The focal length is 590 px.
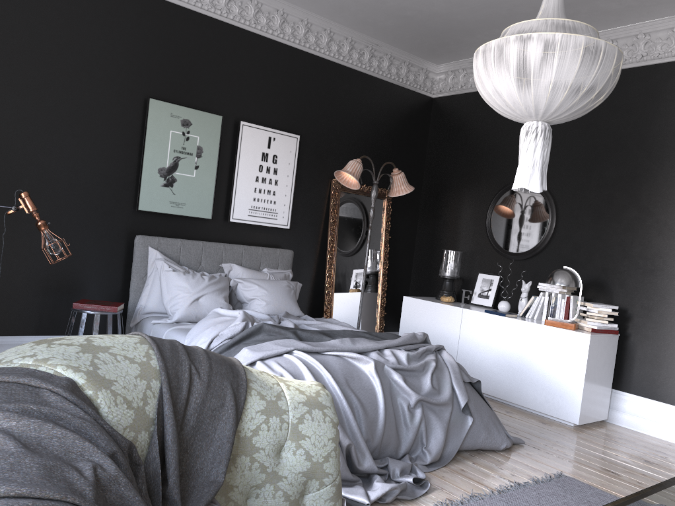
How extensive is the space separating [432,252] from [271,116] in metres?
2.80

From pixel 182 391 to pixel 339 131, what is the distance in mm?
5732

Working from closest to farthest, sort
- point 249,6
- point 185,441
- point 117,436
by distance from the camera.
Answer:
point 117,436
point 185,441
point 249,6

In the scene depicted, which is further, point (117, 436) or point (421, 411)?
point (421, 411)

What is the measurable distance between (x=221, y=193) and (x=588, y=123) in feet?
12.9

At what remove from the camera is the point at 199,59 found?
583 cm

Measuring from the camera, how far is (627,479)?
4190 millimetres

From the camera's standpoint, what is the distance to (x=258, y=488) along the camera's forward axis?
5.75ft

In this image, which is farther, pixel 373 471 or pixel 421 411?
pixel 421 411

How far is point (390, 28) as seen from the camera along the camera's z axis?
6667 millimetres

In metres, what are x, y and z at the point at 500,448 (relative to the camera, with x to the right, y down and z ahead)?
(1.25, 1.49, 4.44)

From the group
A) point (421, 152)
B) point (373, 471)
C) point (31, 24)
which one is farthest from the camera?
point (421, 152)

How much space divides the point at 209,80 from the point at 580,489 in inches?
191

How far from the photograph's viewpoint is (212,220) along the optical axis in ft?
19.9

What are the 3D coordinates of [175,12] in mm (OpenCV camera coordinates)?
(-1548, -2292, 5639)

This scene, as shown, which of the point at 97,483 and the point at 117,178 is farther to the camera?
the point at 117,178

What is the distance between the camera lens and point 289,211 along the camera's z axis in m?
6.60

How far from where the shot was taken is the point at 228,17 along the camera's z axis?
19.6ft

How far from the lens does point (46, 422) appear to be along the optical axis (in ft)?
3.46

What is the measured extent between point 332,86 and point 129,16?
2376 mm

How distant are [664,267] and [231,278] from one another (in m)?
4.18

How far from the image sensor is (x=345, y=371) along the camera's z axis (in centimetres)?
389

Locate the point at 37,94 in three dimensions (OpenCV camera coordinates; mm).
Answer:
(-2526, -1339, 4966)
